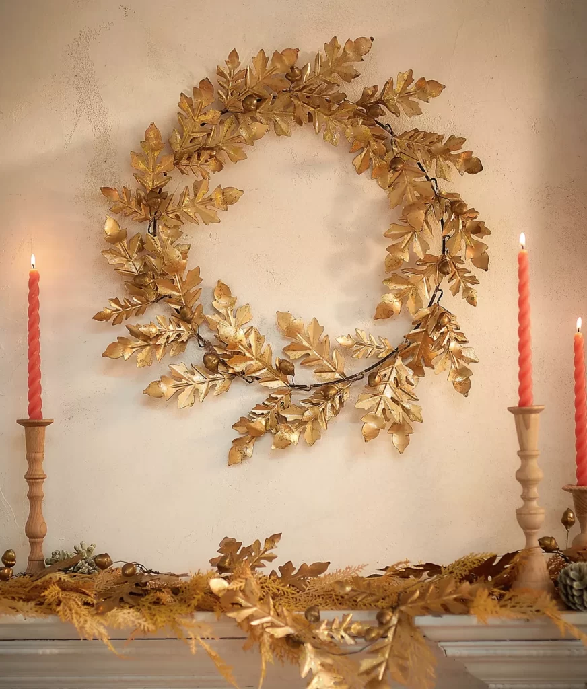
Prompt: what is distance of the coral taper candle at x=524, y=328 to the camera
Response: around 1.19 m

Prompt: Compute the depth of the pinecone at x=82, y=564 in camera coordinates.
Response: around 1.30 m

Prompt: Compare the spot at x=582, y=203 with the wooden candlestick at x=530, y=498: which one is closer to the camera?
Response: the wooden candlestick at x=530, y=498

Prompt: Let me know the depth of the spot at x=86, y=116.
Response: around 1.43 m

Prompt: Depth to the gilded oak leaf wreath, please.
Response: around 1.36 m

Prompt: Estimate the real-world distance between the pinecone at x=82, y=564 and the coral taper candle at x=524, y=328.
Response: around 0.63 m

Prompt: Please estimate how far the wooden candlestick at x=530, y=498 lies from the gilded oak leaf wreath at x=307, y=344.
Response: around 0.36 m

